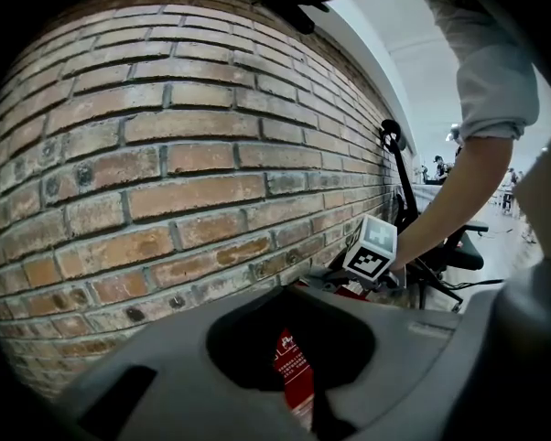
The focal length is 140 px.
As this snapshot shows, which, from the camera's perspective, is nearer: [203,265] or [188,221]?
[188,221]

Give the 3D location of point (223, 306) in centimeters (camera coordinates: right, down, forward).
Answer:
(-2.9, 4.9, 6.8)

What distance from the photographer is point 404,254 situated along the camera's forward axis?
18.1 centimetres

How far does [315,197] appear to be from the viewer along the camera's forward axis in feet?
1.184

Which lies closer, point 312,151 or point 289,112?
point 289,112

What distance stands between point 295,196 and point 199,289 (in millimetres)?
280

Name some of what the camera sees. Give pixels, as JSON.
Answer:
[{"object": "red box", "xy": [295, 372]}]

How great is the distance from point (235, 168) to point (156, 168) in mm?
129

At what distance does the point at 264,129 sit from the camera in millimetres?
251

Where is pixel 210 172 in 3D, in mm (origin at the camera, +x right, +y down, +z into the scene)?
(-108, -79, 209)

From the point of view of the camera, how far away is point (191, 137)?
182mm

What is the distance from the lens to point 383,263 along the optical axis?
0.176m

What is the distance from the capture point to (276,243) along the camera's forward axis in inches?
12.12

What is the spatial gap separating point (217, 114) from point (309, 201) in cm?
28.1

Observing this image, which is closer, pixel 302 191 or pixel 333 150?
pixel 302 191

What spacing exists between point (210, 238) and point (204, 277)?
75 mm

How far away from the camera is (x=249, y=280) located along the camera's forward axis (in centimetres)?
27.9

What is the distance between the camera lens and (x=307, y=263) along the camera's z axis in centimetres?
37.9
